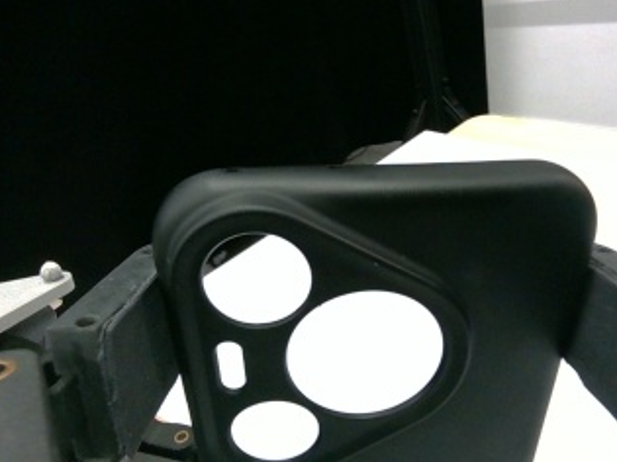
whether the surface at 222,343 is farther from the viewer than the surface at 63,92 no
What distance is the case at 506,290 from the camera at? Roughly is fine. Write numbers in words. eight centimetres
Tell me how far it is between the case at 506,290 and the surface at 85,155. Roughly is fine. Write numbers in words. one hundred thirteen centimetres
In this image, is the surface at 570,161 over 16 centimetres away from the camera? yes
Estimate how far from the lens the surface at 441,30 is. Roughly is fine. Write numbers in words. one hundred thirty-four centimetres
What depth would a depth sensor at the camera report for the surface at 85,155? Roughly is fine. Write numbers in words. one hundred four centimetres
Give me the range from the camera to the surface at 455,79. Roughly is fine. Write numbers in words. one hundred forty-one centimetres
